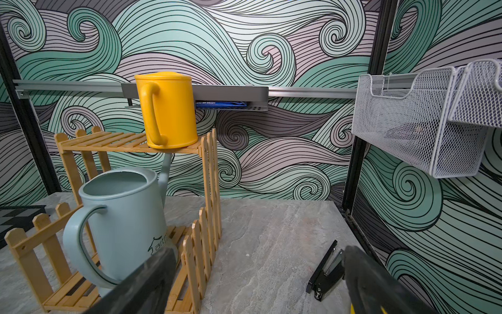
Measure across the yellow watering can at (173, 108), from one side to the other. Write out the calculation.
True size ≈ 9.4 cm
Opposite edges: (142, 113), (194, 106)
Size in pixels = √((194 - 142)² + (113 - 106)²) = 52 px
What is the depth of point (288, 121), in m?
0.630
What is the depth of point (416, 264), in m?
0.402
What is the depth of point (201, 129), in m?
0.655
